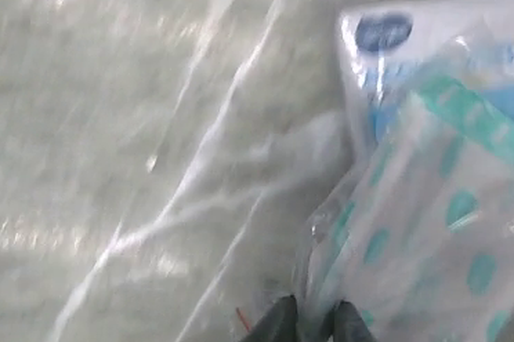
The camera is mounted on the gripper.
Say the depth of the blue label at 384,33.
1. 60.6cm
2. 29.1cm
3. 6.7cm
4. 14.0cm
4
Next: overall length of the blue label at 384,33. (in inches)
0.6in
